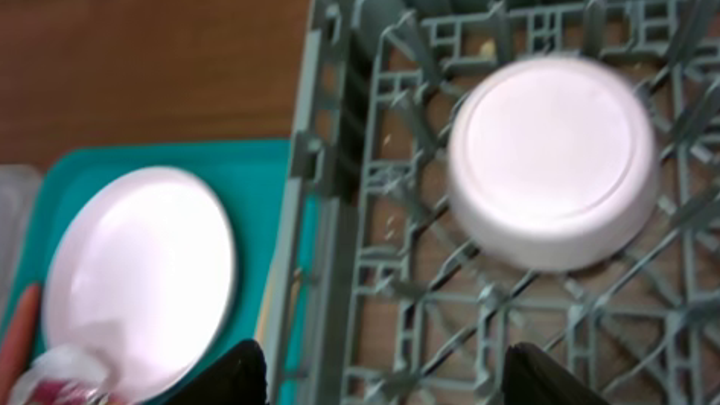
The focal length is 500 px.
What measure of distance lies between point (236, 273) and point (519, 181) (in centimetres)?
23.3

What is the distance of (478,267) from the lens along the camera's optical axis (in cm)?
31.9

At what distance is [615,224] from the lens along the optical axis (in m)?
0.228

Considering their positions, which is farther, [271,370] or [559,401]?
[271,370]

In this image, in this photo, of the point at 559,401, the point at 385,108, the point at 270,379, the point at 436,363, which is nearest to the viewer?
the point at 559,401

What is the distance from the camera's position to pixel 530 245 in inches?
9.53

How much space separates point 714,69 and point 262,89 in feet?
1.115

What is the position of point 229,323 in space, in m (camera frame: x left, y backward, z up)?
(0.099, -0.383, -0.092)

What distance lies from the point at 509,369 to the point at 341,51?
27.4cm

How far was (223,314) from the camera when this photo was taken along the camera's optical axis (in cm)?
37.1

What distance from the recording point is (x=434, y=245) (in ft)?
1.103

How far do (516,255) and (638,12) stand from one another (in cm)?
19.0

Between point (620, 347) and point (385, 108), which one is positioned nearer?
point (620, 347)

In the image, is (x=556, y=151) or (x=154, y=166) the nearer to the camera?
(x=556, y=151)

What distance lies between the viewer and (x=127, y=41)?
522 mm

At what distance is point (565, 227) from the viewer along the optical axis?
227mm

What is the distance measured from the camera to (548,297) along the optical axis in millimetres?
296

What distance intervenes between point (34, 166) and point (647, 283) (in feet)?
1.853

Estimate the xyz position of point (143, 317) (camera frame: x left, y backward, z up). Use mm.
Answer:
(175, -412, -93)

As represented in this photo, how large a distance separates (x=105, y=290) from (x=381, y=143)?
0.268 metres

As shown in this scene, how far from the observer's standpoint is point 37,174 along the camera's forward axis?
0.514 m

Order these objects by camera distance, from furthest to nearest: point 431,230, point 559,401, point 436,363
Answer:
point 431,230 > point 436,363 > point 559,401

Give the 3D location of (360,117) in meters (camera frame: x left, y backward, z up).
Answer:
(0.000, -0.364, 0.062)
